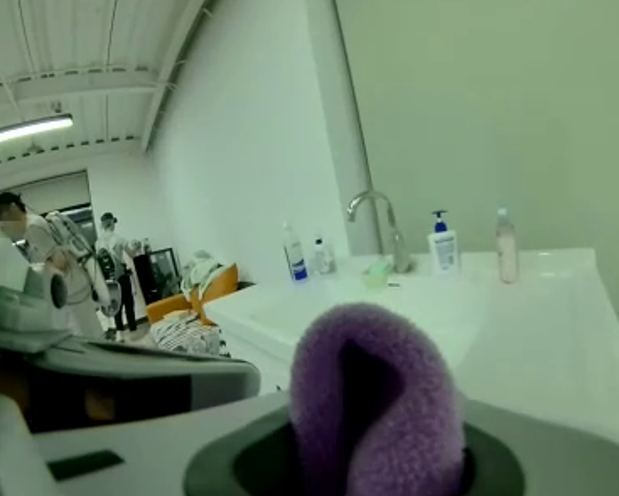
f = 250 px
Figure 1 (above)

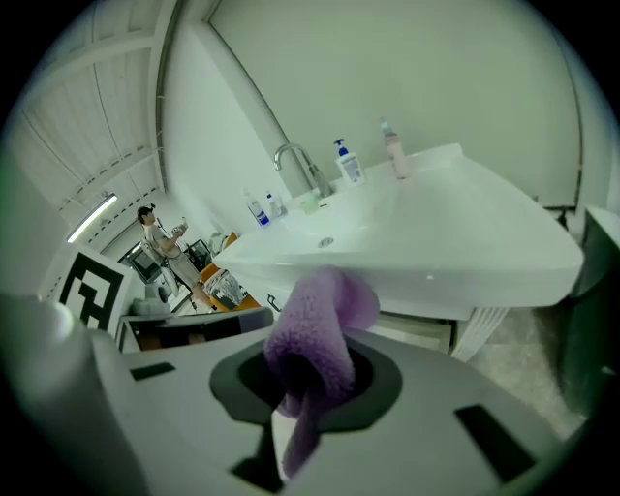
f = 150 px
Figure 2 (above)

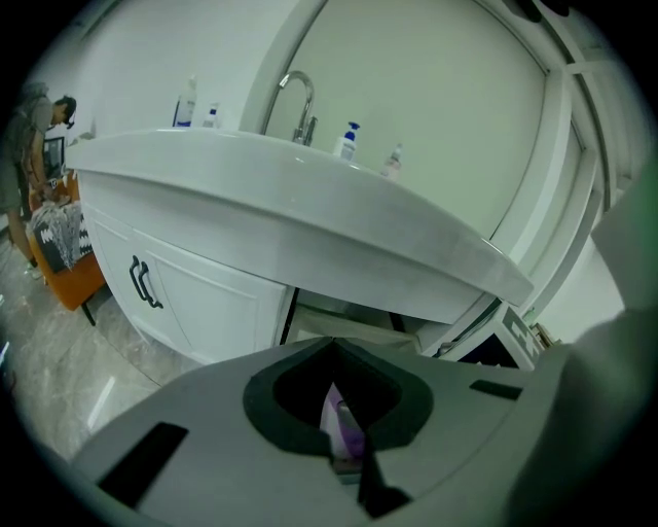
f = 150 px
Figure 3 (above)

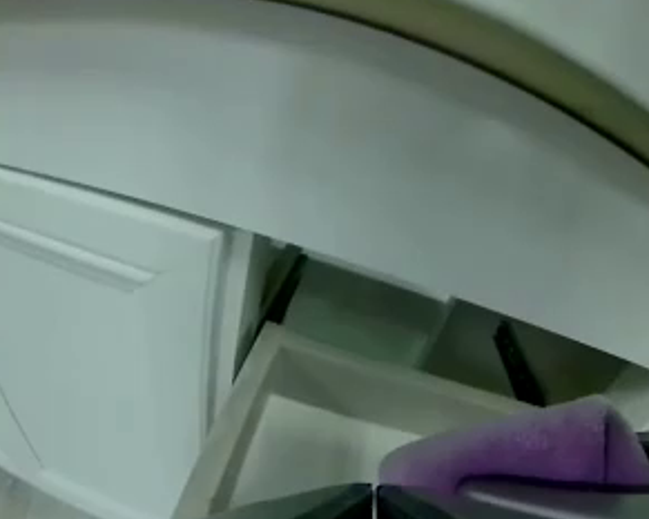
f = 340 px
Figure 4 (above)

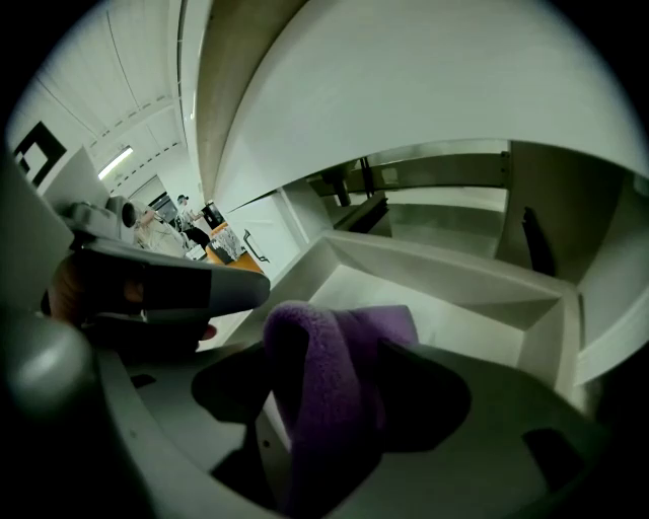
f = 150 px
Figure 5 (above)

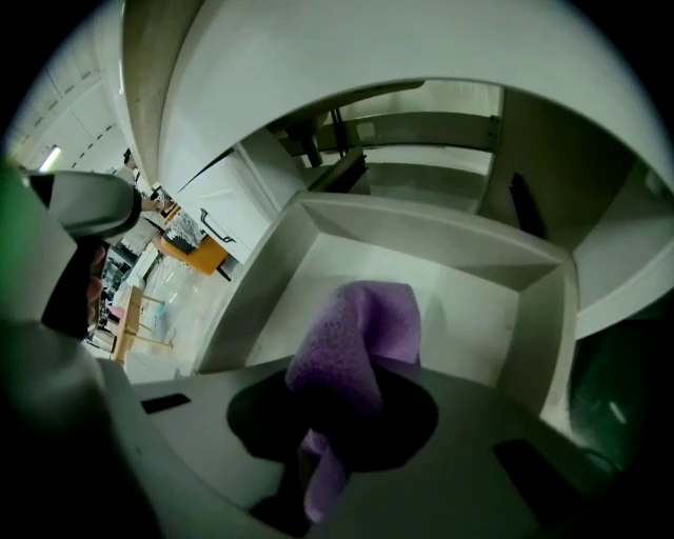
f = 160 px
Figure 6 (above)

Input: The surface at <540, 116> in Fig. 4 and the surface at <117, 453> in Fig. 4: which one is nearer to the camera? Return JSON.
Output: {"answer": "surface at <540, 116> in Fig. 4"}
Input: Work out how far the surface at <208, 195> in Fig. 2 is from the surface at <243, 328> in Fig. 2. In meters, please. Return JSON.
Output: {"answer_m": 1.82}
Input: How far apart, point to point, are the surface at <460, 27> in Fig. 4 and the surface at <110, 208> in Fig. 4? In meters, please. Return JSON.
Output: {"answer_m": 0.16}
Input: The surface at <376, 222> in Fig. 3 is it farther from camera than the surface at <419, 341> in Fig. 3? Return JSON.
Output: {"answer": false}
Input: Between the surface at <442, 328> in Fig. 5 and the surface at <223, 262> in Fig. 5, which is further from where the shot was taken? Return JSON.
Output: {"answer": "surface at <223, 262> in Fig. 5"}
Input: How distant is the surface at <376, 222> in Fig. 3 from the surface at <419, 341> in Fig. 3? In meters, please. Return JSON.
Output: {"answer_m": 0.31}
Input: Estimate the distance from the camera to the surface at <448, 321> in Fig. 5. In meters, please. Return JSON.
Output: {"answer_m": 0.11}
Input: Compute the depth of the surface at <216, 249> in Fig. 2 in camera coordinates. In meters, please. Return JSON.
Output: {"answer_m": 1.75}
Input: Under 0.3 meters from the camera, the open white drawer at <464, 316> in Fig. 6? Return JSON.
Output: {"answer": true}
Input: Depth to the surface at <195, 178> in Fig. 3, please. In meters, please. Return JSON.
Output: {"answer_m": 0.08}
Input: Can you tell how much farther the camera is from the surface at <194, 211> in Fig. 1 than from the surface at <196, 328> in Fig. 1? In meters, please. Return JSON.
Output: {"answer_m": 0.49}
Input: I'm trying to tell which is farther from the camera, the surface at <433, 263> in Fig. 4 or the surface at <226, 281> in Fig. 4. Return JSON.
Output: {"answer": "surface at <226, 281> in Fig. 4"}
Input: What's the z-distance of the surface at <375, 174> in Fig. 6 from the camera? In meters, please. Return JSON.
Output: {"answer_m": 0.50}
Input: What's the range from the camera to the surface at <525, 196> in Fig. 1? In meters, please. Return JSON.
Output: {"answer_m": 0.59}
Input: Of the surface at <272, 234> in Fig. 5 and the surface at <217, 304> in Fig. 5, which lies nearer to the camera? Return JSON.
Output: {"answer": "surface at <217, 304> in Fig. 5"}
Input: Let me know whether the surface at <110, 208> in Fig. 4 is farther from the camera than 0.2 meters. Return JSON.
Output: {"answer": false}
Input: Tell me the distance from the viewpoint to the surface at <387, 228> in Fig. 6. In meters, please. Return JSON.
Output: {"answer_m": 0.13}
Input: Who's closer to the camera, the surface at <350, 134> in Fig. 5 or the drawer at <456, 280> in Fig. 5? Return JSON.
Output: {"answer": "surface at <350, 134> in Fig. 5"}
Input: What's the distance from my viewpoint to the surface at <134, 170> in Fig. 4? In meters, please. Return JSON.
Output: {"answer_m": 0.14}
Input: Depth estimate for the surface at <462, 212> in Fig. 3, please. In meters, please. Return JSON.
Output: {"answer_m": 0.72}
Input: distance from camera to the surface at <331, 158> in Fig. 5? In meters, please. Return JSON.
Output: {"answer_m": 0.08}
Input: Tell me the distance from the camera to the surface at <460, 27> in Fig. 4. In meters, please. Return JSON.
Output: {"answer_m": 0.08}
